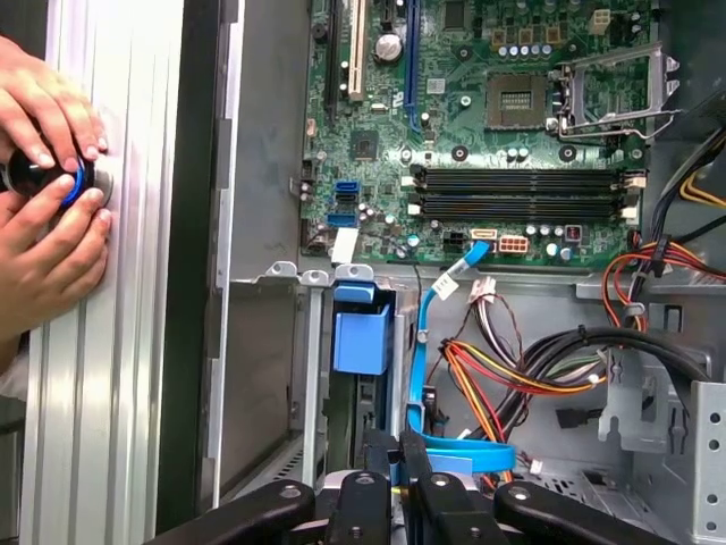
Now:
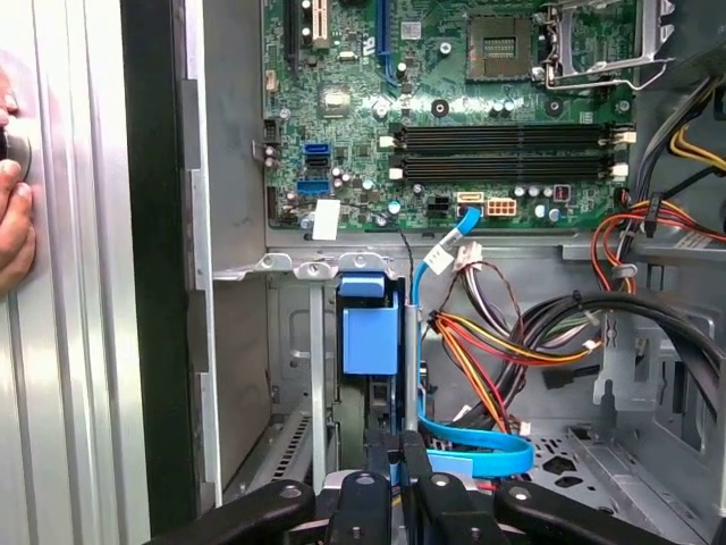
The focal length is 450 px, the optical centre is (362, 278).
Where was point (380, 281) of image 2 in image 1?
[370, 289]
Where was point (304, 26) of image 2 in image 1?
[342, 82]
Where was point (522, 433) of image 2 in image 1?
[532, 470]
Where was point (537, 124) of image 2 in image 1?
[550, 169]
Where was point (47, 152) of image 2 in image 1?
[125, 186]
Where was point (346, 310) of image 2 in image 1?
[339, 314]
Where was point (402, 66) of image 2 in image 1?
[425, 116]
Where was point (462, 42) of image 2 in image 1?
[481, 96]
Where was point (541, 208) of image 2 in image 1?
[553, 246]
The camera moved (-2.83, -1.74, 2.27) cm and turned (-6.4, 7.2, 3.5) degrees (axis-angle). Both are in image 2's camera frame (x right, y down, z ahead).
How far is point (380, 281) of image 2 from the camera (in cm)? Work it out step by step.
Same point in image 1: (370, 289)
Lens distortion: small
Without the rotation = (370, 289) rotated by (6.4, -7.2, -3.5) degrees = (312, 240)
Disparity in x = 312 - 380 = -68 px
Pixels from centre = 312 - 362 = -50 px
Depth = (focal length * move right - pixels from centre * move ahead) / disparity = (450 * (-2.83) - (-50) * 2.27) / (-68) = (-1273.5 - (-113.5)) / (-68) = -1160 / (-68) = 17.1 cm
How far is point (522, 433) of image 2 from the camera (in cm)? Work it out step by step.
Same point in image 1: (532, 470)
Lens distortion: small
Without the rotation = (532, 470) rotated by (6.4, -7.2, -3.5) degrees = (474, 399)
Disparity in x = 474 - 522 = -48 px
Pixels from centre = 474 - 362 = 112 px
Depth = (focal length * move right - pixels from centre * move ahead) / disparity = (450 * (-2.83) - 112 * 2.27) / (-48) = (-1273.5 - 254.24) / (-48) = -1527.74 / (-48) = 31.8 cm
